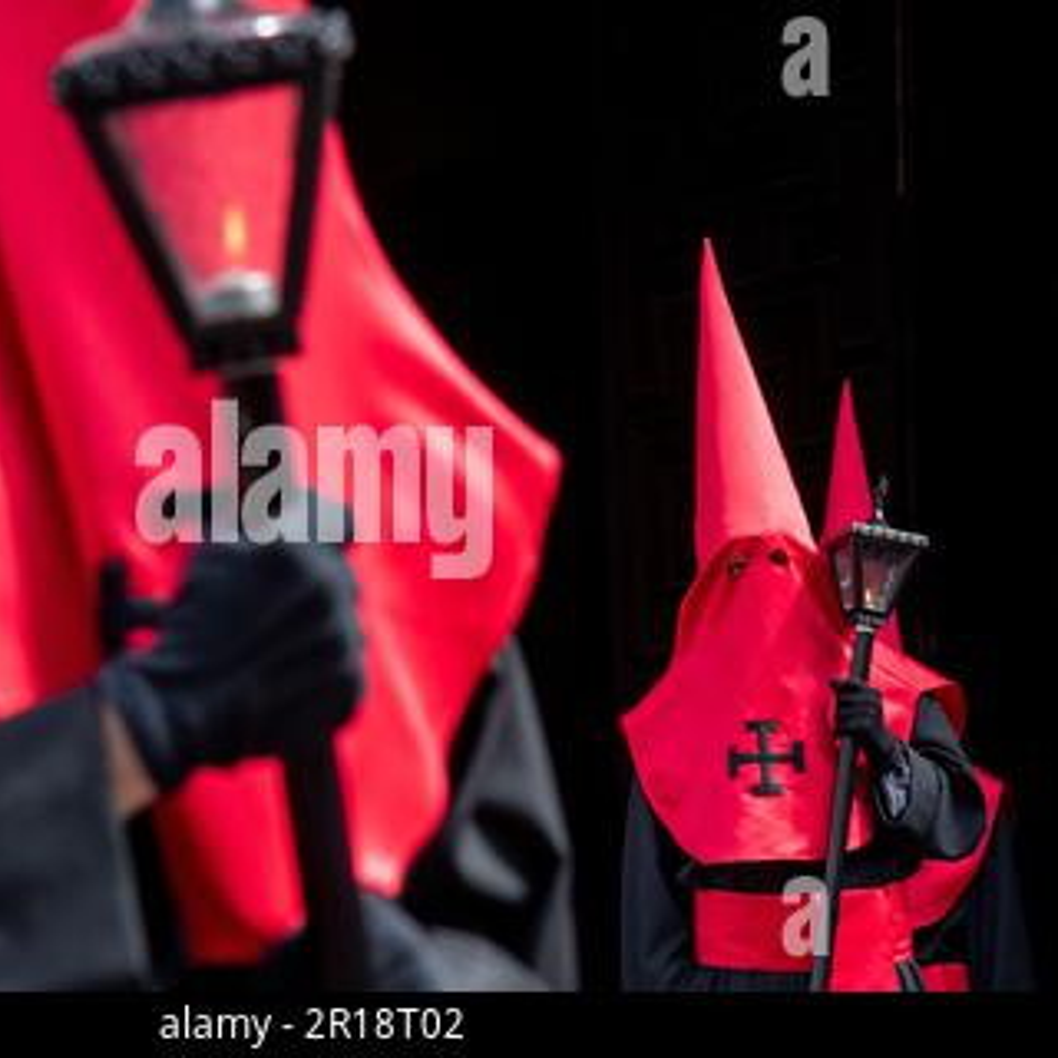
more remote of the point at <140, 352> and the lantern pole at <864, 676>: The lantern pole at <864, 676>.
the lantern pole at <864, 676>–the point at <140, 352> distance: 7.8 feet.
deeper of the point at <183, 233> and the point at <590, 861>: The point at <590, 861>.
direct distance the point at <464, 447>–the point at <590, 861>: 11.9 feet.
the point at <464, 447> depth: 9.5 feet.
